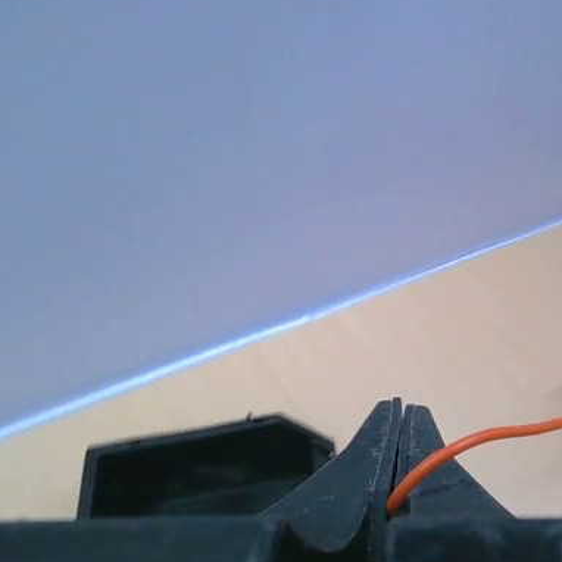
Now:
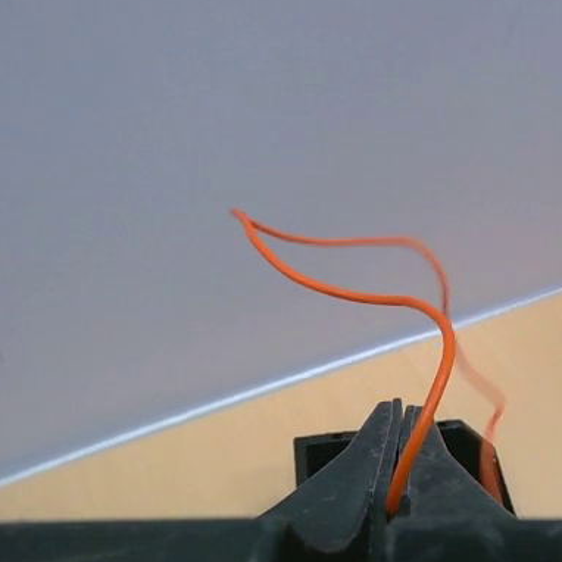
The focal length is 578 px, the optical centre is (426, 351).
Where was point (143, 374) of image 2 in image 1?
out of view
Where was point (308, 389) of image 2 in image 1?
[143, 394]
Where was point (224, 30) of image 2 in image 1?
out of view
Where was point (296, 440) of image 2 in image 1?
[89, 450]
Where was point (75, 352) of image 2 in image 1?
out of view
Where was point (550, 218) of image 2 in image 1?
[406, 191]
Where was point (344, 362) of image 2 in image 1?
[188, 362]
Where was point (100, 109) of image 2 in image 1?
out of view
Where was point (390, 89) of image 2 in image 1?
[155, 50]
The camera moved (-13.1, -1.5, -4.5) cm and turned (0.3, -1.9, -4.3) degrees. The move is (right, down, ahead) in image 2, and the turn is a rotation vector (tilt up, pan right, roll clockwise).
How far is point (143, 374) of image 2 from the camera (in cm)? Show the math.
Same point in image 1: out of view, so can't triangulate
Estimated depth ≈ 50.8 cm
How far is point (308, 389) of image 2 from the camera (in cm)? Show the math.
Same point in image 1: (143, 394)
Lens distortion: small
Corrected for the turn = (143, 394) rotated by (-0.3, 1.9, 4.3) degrees = (164, 376)
Parallax in x = 164 - 308 = -144 px
Pixels from centre = 164 - 426 = -262 px
Depth = (focal length · move right - pixels from centre · move ahead) / parallax = (578 · (-13.1) - (-262) · (-4.5)) / (-144) = (-7571.8 - 1179) / (-144) = -8750.8 / (-144) = 60.8 cm
